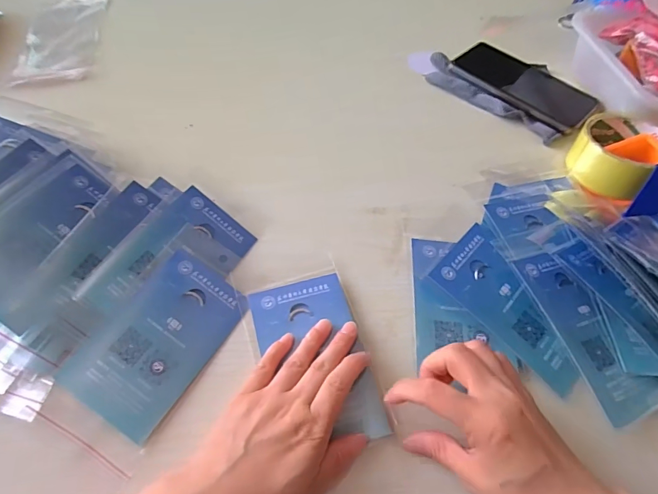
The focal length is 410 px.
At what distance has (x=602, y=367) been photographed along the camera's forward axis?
0.327m

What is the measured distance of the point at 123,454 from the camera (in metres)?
0.284

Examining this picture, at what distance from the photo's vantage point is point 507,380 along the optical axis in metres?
0.276

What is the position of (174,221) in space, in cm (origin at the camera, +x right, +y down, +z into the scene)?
(-14.0, -2.3, 36.2)

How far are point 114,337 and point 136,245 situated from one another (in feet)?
0.257

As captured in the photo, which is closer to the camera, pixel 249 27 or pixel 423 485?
pixel 423 485

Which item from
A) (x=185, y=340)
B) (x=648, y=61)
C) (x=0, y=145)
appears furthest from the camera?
(x=648, y=61)

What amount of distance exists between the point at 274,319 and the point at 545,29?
0.570m

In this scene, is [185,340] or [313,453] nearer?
[313,453]

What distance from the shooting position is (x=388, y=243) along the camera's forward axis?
401 millimetres

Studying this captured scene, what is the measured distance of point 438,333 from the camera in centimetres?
34.2

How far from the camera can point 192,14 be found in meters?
0.605

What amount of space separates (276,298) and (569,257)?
24.8 cm

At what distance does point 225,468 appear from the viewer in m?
0.250

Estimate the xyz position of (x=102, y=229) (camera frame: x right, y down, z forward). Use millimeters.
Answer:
(-194, -14, 338)

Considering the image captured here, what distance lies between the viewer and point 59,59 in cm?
50.8

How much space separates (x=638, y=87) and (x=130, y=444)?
0.575 meters

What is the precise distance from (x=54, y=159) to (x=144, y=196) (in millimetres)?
92

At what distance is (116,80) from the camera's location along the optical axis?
1.691 ft

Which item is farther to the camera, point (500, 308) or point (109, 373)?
point (500, 308)

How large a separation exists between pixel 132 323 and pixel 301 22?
531mm

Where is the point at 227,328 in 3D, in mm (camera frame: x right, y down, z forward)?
(-86, 68, 340)

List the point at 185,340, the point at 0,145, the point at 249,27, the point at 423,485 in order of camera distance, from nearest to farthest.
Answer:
the point at 423,485
the point at 185,340
the point at 0,145
the point at 249,27
